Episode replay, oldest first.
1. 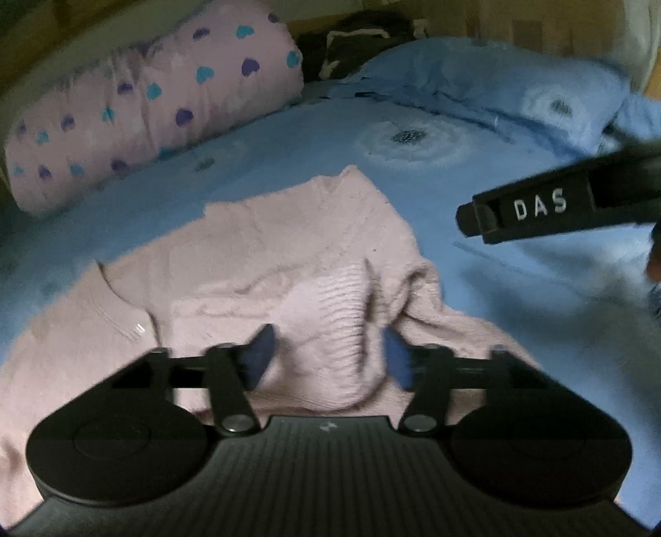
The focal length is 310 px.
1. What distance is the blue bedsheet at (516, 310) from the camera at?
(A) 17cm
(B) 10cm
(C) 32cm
(A) 17cm
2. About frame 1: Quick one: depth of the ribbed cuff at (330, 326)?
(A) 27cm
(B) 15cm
(B) 15cm
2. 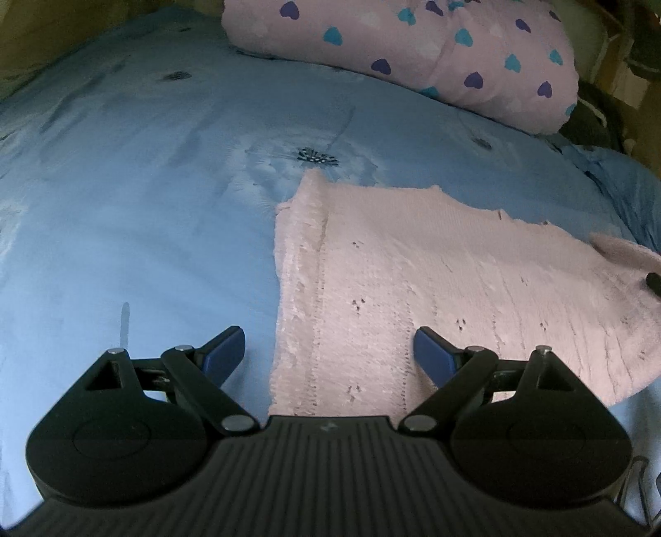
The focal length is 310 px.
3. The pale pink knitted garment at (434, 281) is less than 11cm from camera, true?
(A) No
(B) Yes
(A) No
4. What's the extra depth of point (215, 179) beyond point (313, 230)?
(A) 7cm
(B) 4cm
(A) 7cm
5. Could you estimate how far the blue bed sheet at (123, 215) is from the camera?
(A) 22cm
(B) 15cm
(A) 22cm
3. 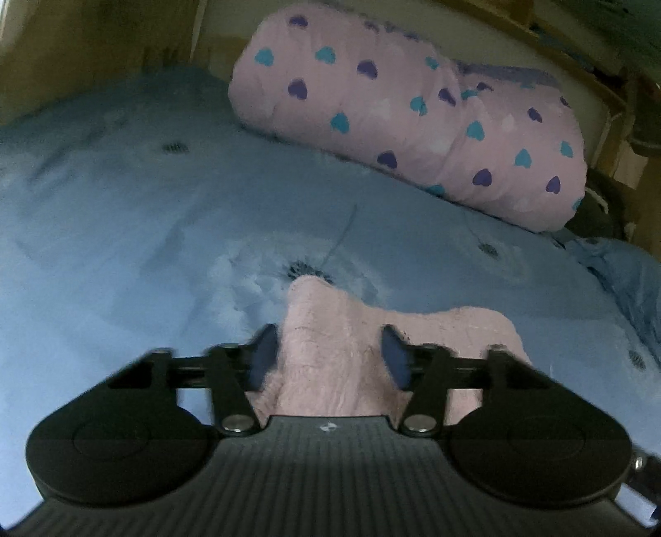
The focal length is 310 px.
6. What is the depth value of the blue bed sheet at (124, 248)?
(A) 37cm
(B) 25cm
(B) 25cm
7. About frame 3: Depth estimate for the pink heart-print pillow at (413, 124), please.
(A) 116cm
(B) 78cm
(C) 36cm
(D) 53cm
(D) 53cm
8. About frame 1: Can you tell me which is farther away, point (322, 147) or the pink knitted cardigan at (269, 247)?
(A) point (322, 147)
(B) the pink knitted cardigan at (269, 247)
(A) point (322, 147)
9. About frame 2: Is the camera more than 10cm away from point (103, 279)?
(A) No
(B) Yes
(B) Yes
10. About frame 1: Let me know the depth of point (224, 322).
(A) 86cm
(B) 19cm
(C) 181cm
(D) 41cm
(B) 19cm
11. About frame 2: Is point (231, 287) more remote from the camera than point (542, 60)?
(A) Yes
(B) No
(B) No
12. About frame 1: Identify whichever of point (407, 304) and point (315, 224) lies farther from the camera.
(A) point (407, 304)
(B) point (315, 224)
(B) point (315, 224)
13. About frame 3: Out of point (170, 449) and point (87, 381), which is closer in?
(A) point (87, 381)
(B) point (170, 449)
(B) point (170, 449)
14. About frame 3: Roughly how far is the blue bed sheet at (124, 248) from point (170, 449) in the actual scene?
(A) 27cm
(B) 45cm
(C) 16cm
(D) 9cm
(A) 27cm
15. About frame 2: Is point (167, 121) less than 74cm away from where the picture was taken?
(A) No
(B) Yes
(B) Yes
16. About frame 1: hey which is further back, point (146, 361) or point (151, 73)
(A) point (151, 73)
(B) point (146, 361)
(A) point (151, 73)
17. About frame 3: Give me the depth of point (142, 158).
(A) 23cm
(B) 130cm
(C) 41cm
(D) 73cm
(C) 41cm
